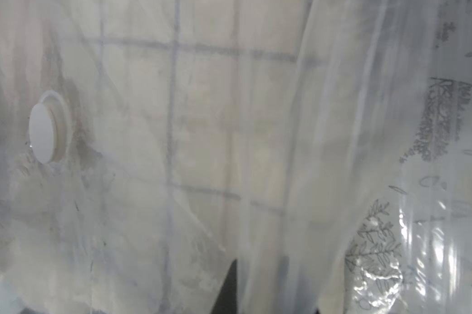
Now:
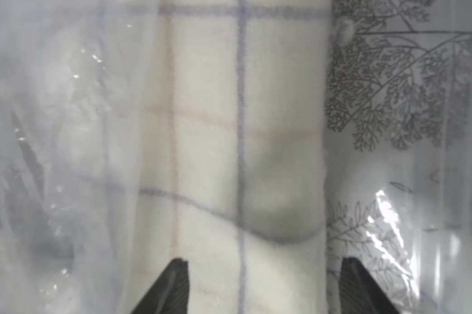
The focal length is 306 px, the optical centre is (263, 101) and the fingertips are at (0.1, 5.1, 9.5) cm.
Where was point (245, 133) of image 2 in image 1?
[296, 146]
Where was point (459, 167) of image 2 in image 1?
[441, 176]
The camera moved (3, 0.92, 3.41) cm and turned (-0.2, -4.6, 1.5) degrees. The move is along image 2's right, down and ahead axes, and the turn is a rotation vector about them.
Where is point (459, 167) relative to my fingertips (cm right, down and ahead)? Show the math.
Match in image 1: (441, 176)
Lens distortion: small
Corrected for the turn = (441, 176) rotated by (0.2, 4.6, -1.5) degrees = (477, 174)
Disparity in x = 477 - 459 = 18 px
Pixels from centre = 477 - 263 = 214 px
Depth = (focal length * move right - pixels from centre * move ahead) / disparity = (306 * 3 - 214 * 3.41) / 18 = (918 - 729.74) / 18 = 188.26 / 18 = 10.5 cm
Right of the camera = (x - centre x) * depth / focal length = (459 - 263) * 10.5 / 306 = 6.7 cm
Down from the camera = (y - centre y) * depth / focal length = (167 - 101) * 10.5 / 306 = 2.3 cm
Offset = (right, down, depth) - fingertips = (6.7, 2.3, 10.5) - (0.1, 5.1, 9.5) = (6.6, -2.8, 1.0) cm
Would closing now pinch that exact spot? no
